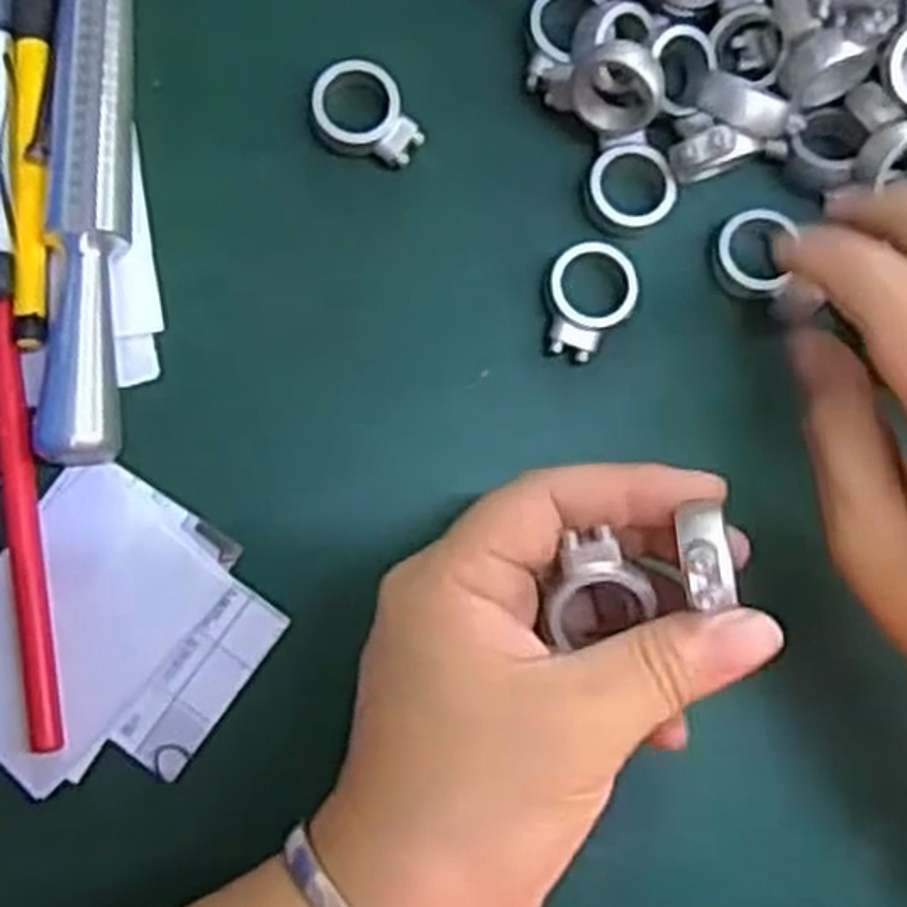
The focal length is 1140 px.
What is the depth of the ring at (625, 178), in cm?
33.5
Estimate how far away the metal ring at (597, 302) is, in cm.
33.1
